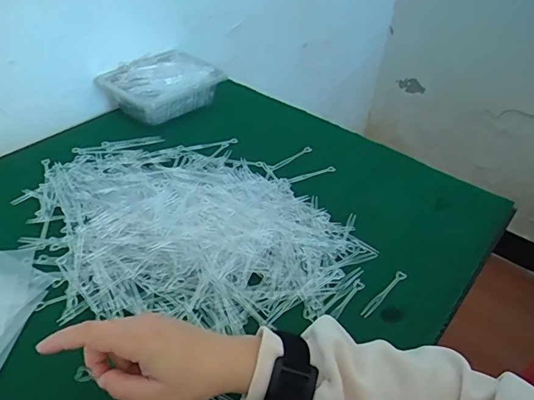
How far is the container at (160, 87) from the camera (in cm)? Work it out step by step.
Endpoints: (120, 108), (219, 69)
Real span ≈ 17.7 cm
Span in pixels = √((219 - 120)² + (108 - 69)²) = 106 px
Focal length ≈ 460 px
Depth = focal length × real span / span in pixels = 460 × 17.7 / 106 = 76.8 cm
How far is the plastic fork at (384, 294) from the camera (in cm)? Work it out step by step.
Endpoints: (403, 272), (361, 316)
Real span ≈ 6.9 cm
Span in pixels = √((403 - 361)² + (316 - 272)²) = 61 px
Depth = focal length × real span / span in pixels = 460 × 6.9 / 61 = 52.0 cm
